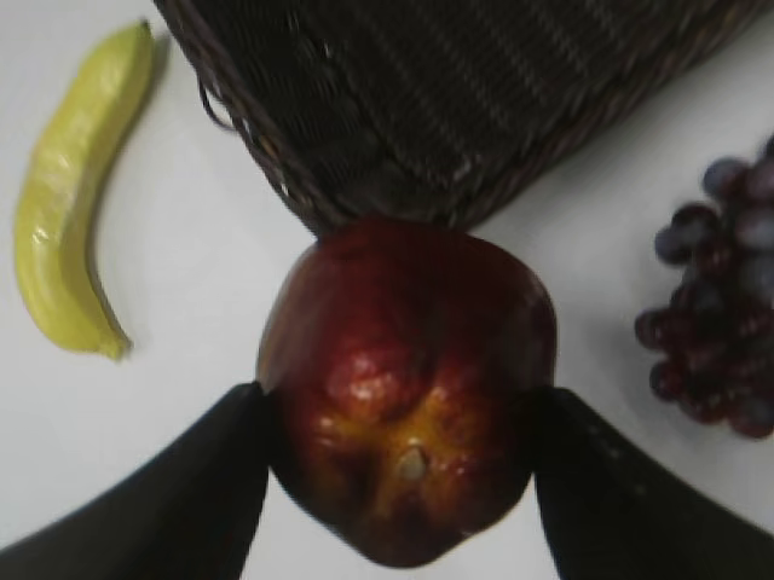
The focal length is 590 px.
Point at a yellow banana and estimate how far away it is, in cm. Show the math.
Location: (73, 218)
Opposite edges: (67, 349), (93, 48)
Size in pixels = √((93 − 67)² + (349 − 48)²) = 302 px
Physical size ≈ 16.9 cm
Distance from the camera = focal length × physical size / size in pixels = 590 × 16.9 / 302 = 33.0 cm
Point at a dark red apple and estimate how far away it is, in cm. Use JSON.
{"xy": [405, 381], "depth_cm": 10.5}
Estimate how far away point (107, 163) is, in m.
0.349
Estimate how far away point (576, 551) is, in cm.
9.7
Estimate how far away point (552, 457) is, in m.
0.107
